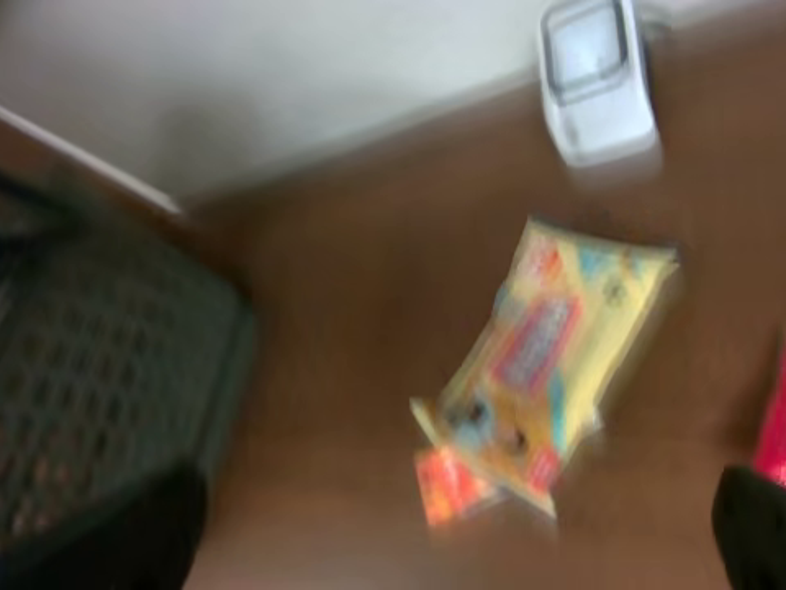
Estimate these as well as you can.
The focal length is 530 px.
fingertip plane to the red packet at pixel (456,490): 25.6cm
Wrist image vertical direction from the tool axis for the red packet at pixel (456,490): down
